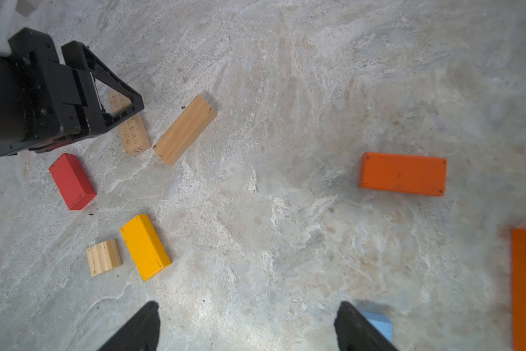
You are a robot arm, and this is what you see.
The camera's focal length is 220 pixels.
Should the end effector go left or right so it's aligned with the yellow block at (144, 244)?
Left

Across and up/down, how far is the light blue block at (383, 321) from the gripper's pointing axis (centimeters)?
Right 11.1cm, then down 8.6cm

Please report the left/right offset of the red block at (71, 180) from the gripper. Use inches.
Left 8.4in

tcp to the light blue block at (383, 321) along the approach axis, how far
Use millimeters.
About 56mm

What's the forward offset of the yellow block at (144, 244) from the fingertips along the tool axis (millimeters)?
About 119mm

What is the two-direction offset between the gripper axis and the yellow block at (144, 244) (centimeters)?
Left 11.4cm, then down 6.4cm

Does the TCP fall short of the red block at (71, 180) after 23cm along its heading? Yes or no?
No

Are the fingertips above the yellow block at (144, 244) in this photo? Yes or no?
No

